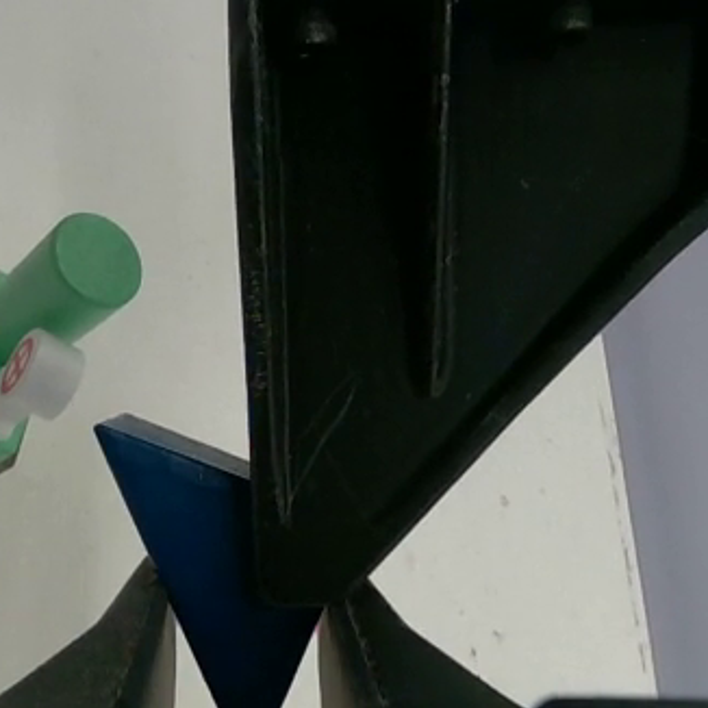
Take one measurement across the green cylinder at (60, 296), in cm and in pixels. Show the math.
Actual size ~ 2.8 cm
Edge pixels: (24, 259), (92, 330)
Apparent size = sqrt((92 - 24)**2 + (330 - 259)**2) = 98 px
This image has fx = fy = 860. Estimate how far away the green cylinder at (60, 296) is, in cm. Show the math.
Depth = focal length * actual size / apparent size = 860 * 2.8 / 98 = 24.6 cm
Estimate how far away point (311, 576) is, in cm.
11.7
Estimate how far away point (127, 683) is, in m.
0.09
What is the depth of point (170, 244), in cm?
44.3
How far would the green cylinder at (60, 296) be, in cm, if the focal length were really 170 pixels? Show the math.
Depth = focal length * actual size / apparent size = 170 * 2.8 / 98 = 4.9 cm
